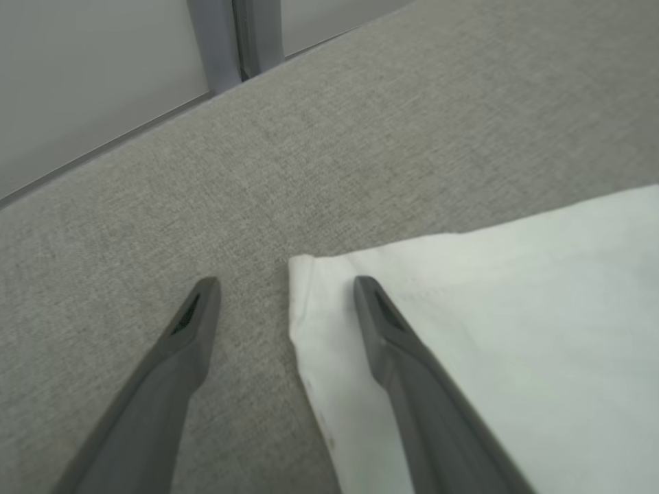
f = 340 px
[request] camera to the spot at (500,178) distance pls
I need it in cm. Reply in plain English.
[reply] The spot at (500,178) has a depth from the camera of 12.9cm.
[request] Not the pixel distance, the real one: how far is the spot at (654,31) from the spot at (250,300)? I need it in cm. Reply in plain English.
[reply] From the spot at (654,31) to the spot at (250,300) it is 24.1cm.
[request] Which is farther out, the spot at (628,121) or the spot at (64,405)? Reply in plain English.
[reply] Comparing the spot at (628,121) with the spot at (64,405), the object at greater depth is the spot at (628,121).
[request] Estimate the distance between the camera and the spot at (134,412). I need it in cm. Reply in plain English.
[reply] In this image, the depth of the spot at (134,412) is roughly 5.8cm.
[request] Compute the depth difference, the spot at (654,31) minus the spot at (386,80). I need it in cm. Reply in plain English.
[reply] The difference in camera distance, the spot at (654,31) minus the spot at (386,80), is 3.2cm.
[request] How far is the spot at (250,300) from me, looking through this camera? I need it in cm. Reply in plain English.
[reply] The scene depth at the spot at (250,300) is 10.3cm.
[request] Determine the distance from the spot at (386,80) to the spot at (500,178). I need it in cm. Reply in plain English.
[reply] The spot at (386,80) and the spot at (500,178) are 6.3cm apart.
